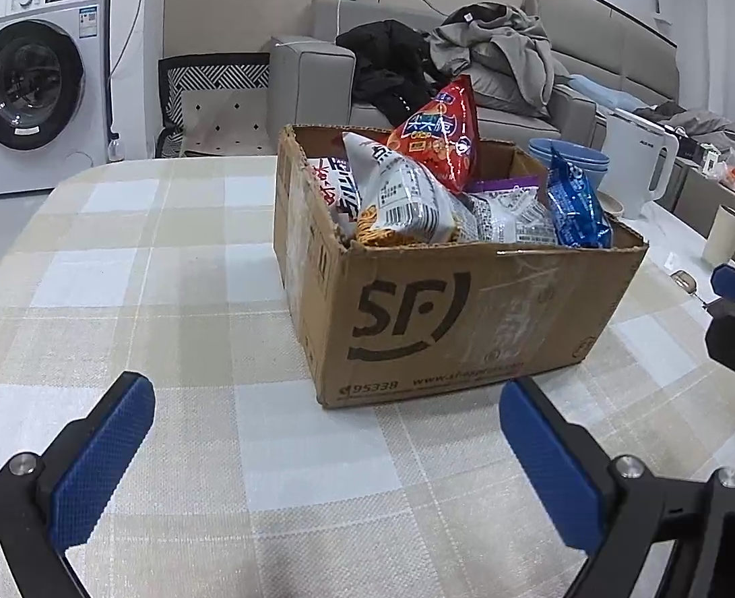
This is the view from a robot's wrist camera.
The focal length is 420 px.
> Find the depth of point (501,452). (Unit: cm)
approximately 22.8 centimeters
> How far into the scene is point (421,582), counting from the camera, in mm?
approximately 160 millimeters
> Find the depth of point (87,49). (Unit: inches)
approximately 38.2 inches
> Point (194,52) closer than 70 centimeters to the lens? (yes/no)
no
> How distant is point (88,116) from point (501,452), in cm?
approximately 155.1 centimeters
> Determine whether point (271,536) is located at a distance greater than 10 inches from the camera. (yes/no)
no
